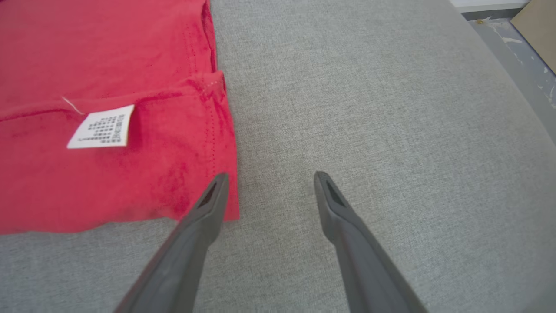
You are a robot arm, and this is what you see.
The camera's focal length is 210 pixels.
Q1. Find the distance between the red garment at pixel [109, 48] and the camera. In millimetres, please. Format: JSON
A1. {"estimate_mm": 154}

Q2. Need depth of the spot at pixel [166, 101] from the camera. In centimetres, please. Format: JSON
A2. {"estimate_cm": 13.8}

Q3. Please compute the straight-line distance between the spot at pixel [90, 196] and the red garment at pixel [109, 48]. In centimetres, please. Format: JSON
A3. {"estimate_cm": 11.1}

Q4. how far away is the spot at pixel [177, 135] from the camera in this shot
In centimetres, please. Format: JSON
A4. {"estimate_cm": 13.4}

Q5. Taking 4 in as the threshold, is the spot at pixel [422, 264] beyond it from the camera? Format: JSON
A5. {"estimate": true}

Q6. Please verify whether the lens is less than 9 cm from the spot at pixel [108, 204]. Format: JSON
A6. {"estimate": false}

